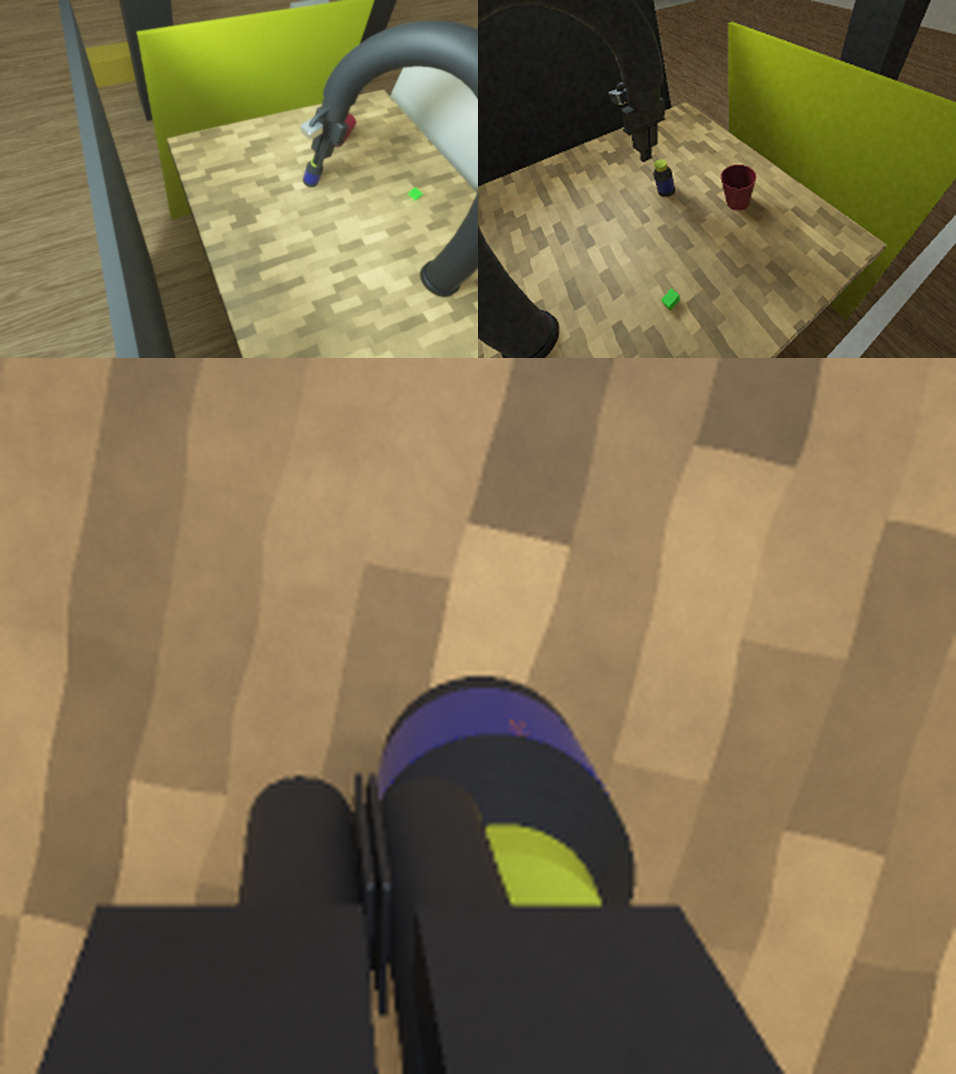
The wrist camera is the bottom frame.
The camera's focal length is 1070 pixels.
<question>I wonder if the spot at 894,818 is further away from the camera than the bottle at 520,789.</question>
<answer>Yes.</answer>
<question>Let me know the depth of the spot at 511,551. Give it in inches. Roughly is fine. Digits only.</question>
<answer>10</answer>
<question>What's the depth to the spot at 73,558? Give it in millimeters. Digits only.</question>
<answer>238</answer>
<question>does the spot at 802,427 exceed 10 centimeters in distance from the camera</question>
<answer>Yes.</answer>
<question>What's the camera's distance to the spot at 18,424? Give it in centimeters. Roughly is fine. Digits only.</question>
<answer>23</answer>
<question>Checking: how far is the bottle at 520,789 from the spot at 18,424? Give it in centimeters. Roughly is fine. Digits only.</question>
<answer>15</answer>
